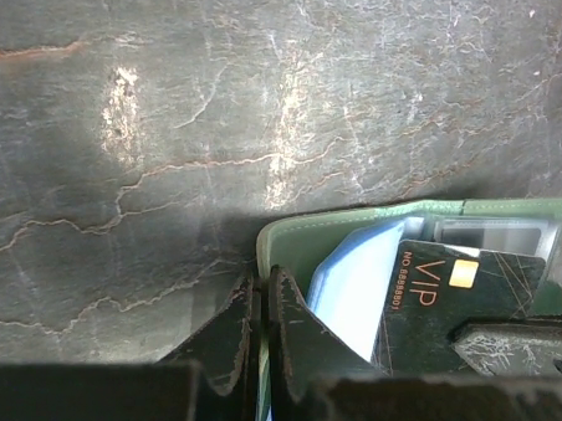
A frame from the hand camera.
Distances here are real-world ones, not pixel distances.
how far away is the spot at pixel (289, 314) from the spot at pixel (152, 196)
48 mm.
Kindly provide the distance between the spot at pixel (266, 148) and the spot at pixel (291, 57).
26 mm.
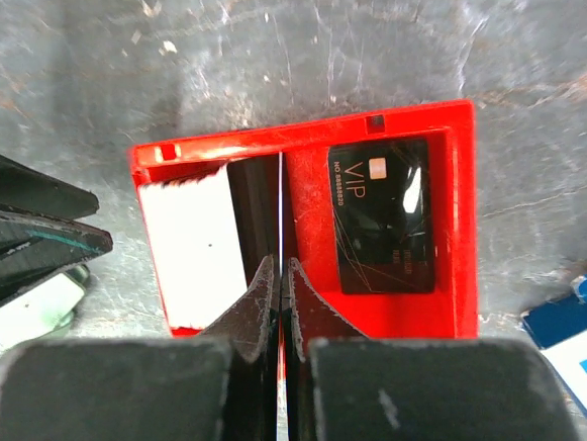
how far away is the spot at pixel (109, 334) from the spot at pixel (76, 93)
184 mm.
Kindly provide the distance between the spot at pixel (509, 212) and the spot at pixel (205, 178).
169 mm.
